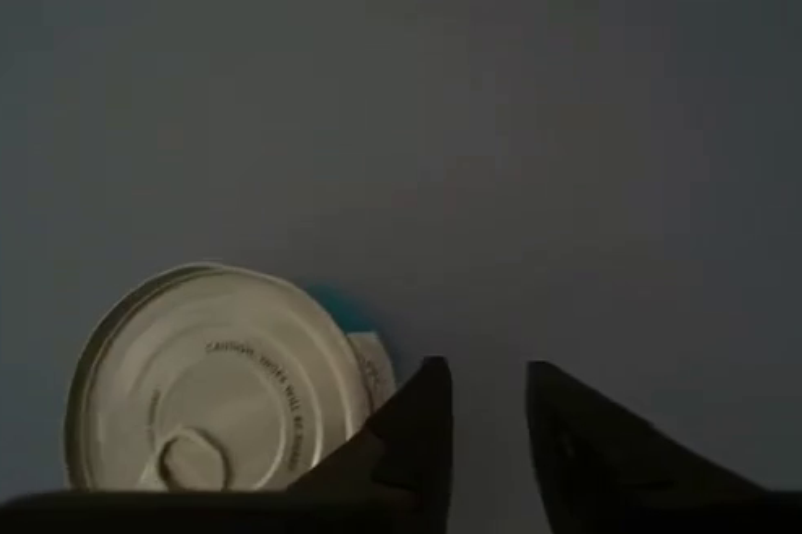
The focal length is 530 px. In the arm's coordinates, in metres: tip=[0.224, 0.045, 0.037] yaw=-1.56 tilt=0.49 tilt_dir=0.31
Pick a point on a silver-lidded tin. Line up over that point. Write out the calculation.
Silver-lidded tin: pixel (223, 382)
Going straight down, the gripper lands at: (505, 381)
Gap right in the image ≈ -0.059 m
Gap up in the image ≈ 0.001 m
Image right, in the arm's axes = (cos(yaw), sin(yaw)) = (cos(-1.56), sin(-1.56)) = (0.011, -1.000)
Image up, in the arm's axes = (-sin(yaw), cos(yaw)) = (1.000, 0.011)
Move = gap right · image right + gap up · image up = -0.059 · (0.011, -1.000) + 0.001 · (1.000, 0.011) = (0.000, 0.059) m
New position = tip + move = (0.224, 0.045) + (0.000, 0.059) = (0.224, 0.104) m
Distance to move = √(0.000² + 0.059²) = 0.059 m
Lined up to begin with (within 0.02 m)? 0.059 ≥ 0.02, so no
